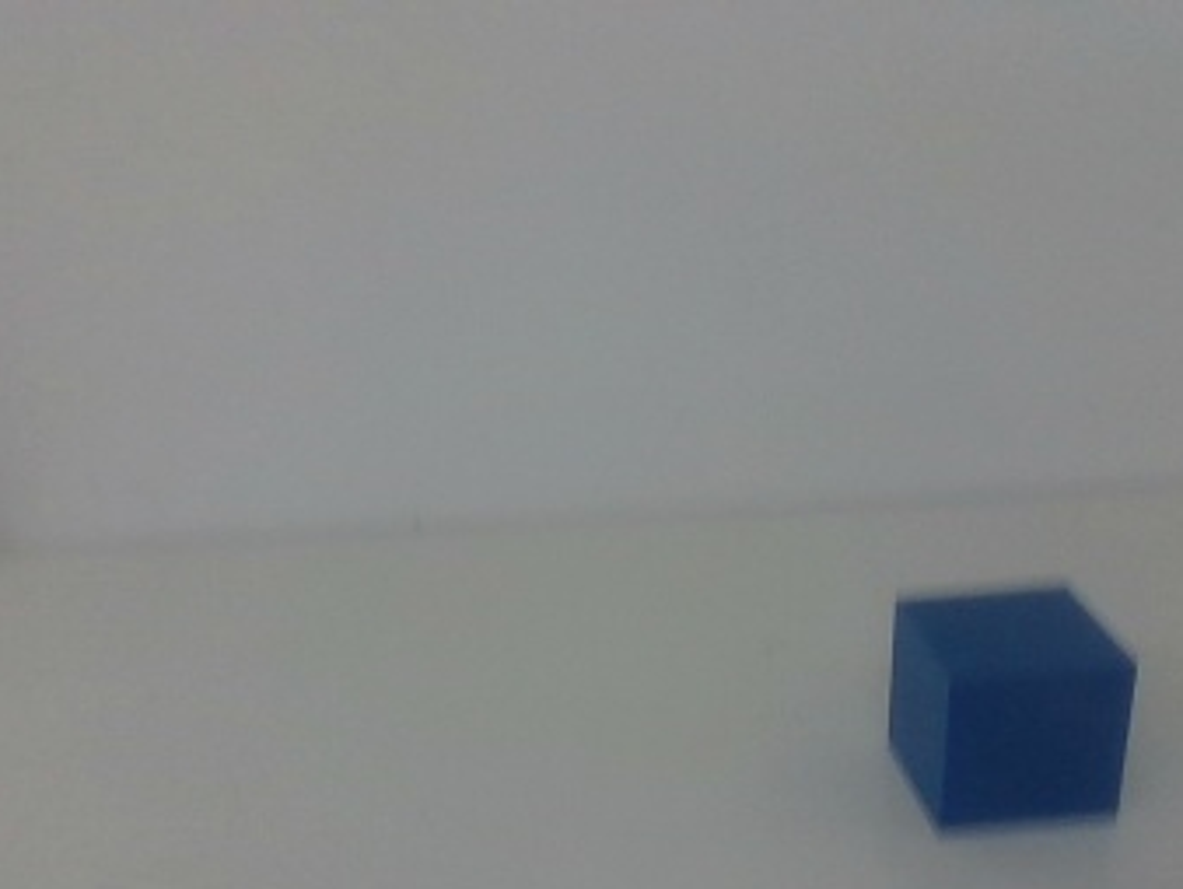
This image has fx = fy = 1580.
The true width of the blue cube @ (1009, 705) is 6.7 cm.
